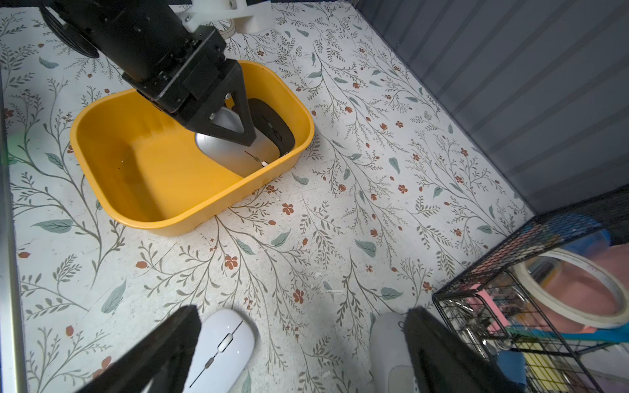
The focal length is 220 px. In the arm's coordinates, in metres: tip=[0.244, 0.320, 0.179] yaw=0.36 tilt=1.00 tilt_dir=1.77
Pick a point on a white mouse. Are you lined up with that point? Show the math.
White mouse: pixel (221, 343)
Where the gripper would land, going straight down: (268, 322)
Error right in the picture ≈ -0.045 m
Error up in the picture ≈ -0.016 m
Picture right, in the arm's axes = (cos(yaw), sin(yaw)) = (cos(0.36), sin(0.36)) = (0.936, 0.352)
Picture up, in the arm's axes = (-sin(yaw), cos(yaw)) = (-0.352, 0.936)
Move = error right × picture right + error up × picture up = -0.045 × (0.936, 0.352) + (-0.016) × (-0.352, 0.936) = (-0.036, -0.031) m
Goal = tip + move = (0.244, 0.320) + (-0.036, -0.031) = (0.208, 0.289) m
Length of the move = √((-0.036)² + (-0.031)²) = 0.048 m
Lined up (within 0.02 m)? 0.048 ≥ 0.02, so no
